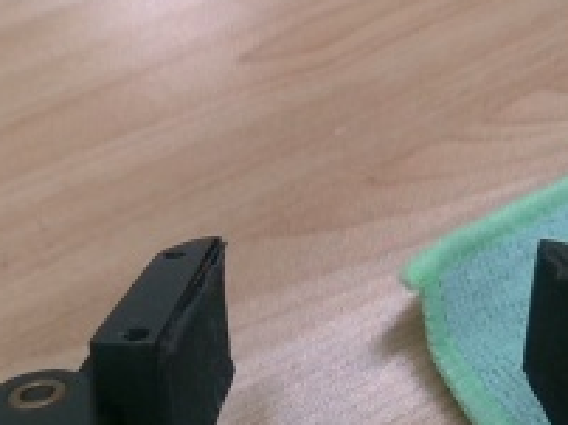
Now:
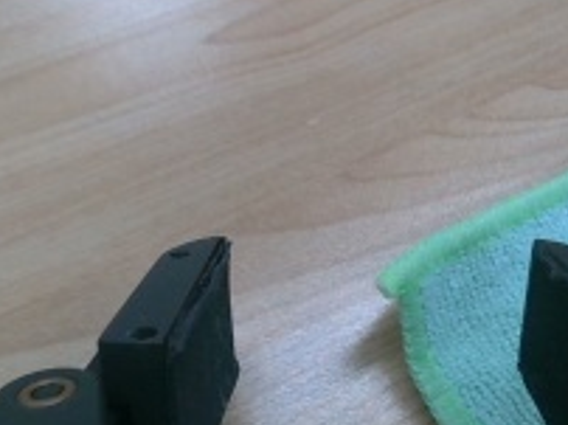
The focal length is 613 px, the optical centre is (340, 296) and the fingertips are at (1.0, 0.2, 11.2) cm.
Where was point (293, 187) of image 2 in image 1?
[323, 192]
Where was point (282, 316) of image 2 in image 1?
[315, 310]
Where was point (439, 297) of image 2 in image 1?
[458, 289]
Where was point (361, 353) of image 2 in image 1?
[387, 341]
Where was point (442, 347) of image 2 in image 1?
[462, 335]
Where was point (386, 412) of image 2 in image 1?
[412, 394]
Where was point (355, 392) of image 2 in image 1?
[383, 377]
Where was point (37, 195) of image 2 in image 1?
[94, 206]
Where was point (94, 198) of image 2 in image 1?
[144, 207]
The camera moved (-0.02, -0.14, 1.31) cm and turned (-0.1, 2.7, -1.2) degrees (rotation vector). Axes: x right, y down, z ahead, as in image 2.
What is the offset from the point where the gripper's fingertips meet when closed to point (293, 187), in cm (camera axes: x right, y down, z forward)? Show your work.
Match in image 1: (323, 192)
Lens distortion: small
Corrected for the turn = (323, 192) rotated by (0.1, -2.7, 1.2) degrees = (296, 190)
Disparity in x = 296 - 293 = 3 px, too small to triangulate
Estimated depth: about 14.6 cm
Right of the camera = (x - centre x) * depth / focal length = (293 - 340) * 14.6 / 613 = -1.1 cm
Down from the camera = (y - centre y) * depth / focal length = (187 - 296) * 14.6 / 613 = -2.6 cm
From the fingertips = (right, down, depth) - fingertips = (-1.1, -2.6, 14.6) - (1.0, 0.2, 11.2) = (-2.1, -2.8, 3.4) cm
Is that point where the fingertips would close? no
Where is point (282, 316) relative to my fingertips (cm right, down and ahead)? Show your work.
Match in image 1: (315, 310)
Lens distortion: small
Corrected for the turn = (315, 310) rotated by (0.1, -2.7, 1.2) degrees = (286, 308)
Disparity in y = 308 - 316 = -8 px, too small to triangulate
Estimated depth: about 13.2 cm
Right of the camera = (x - centre x) * depth / focal length = (282 - 340) * 13.2 / 613 = -1.2 cm
Down from the camera = (y - centre y) * depth / focal length = (316 - 296) * 13.2 / 613 = 0.4 cm
From the fingertips = (right, down, depth) - fingertips = (-1.2, 0.4, 13.2) - (1.0, 0.2, 11.2) = (-2.2, 0.2, 2.0) cm
Is that point where the fingertips would close? no
